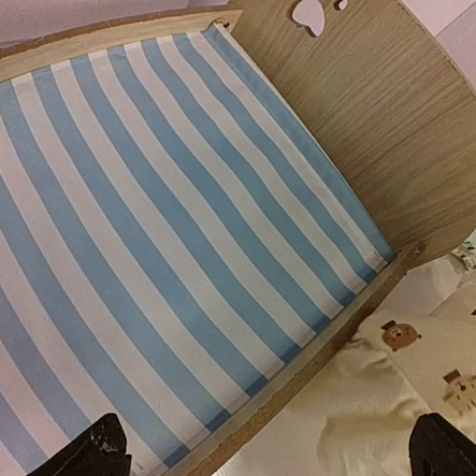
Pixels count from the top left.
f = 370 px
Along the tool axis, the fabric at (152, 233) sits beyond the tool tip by 19.0 cm.
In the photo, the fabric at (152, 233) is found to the left of the gripper.
